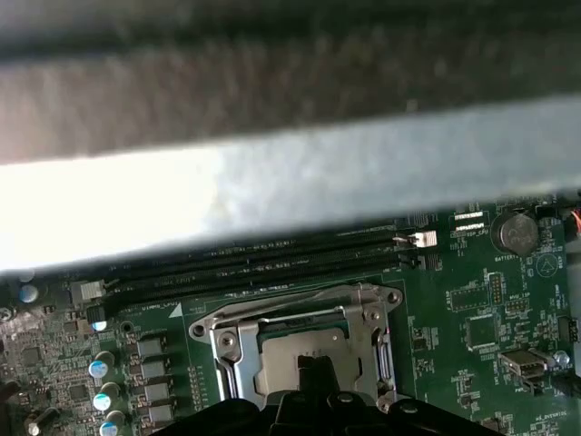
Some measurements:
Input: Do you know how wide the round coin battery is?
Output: Roughly 2.4 cm
